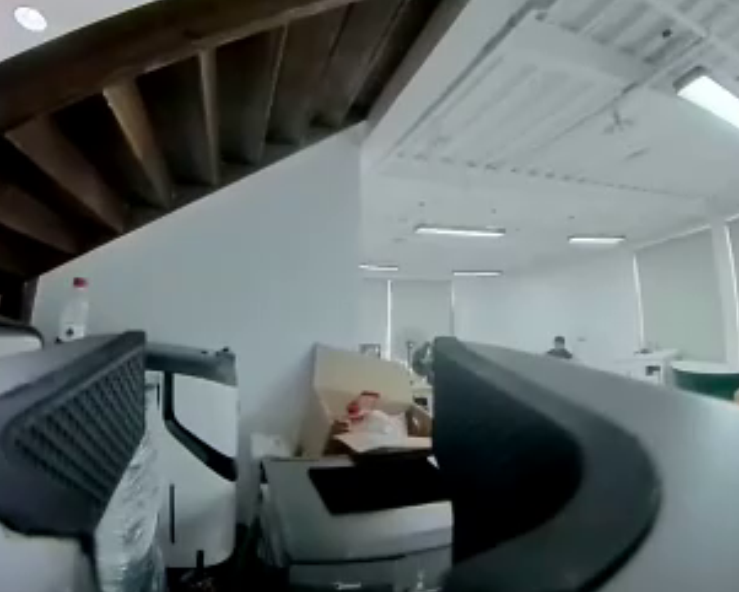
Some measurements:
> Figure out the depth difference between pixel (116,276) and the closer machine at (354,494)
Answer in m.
Close to 0.72 m.
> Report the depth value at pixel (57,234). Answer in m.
Looks like 1.30 m.
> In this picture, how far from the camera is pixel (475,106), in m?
About 2.25 m.
